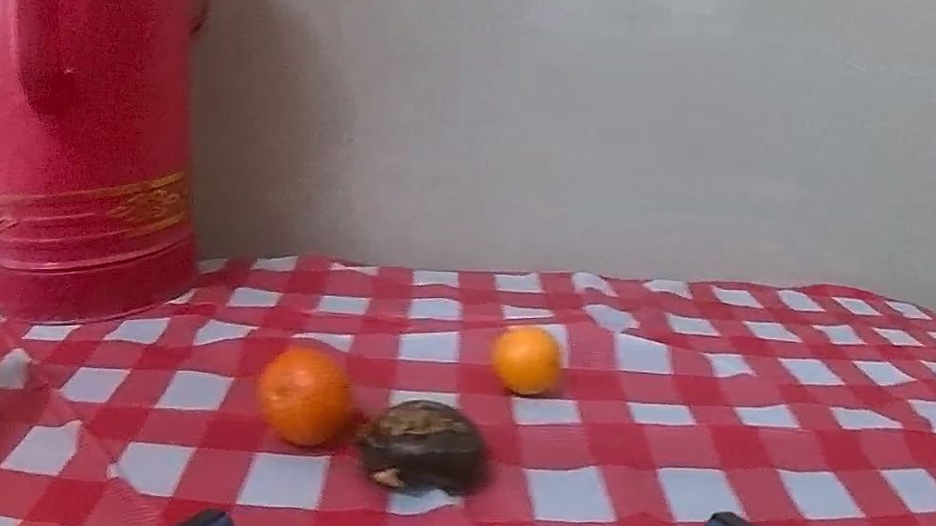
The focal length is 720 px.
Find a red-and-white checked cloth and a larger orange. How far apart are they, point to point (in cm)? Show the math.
Red-and-white checked cloth: pixel (837, 415), depth ≈ 33.6 cm
Larger orange: pixel (305, 393), depth ≈ 26.9 cm
Offset in the image plane ≈ 25.4 cm
Depth offset = 33.6 - 26.9 = 6.7 cm
Straight-line distance = √(offset in the image plane² + depth offset²) = √(25.4² + 6.7²) = 26.3 cm
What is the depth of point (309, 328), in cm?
39.0
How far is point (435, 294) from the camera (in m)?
0.453
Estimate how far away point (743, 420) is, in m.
0.328
